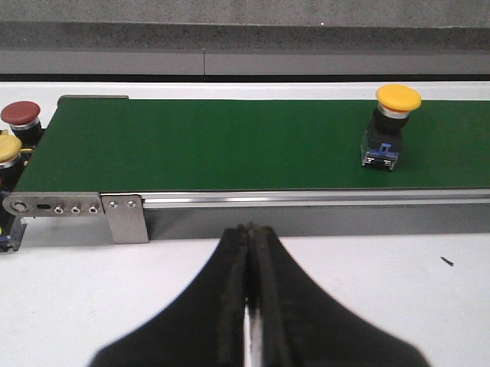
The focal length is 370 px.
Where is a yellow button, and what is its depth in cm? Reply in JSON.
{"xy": [396, 97], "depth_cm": 33.5}
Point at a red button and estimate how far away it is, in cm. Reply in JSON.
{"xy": [23, 112], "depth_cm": 40.1}
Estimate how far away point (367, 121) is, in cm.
42.8
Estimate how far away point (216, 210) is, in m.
0.411
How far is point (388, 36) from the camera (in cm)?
57.1
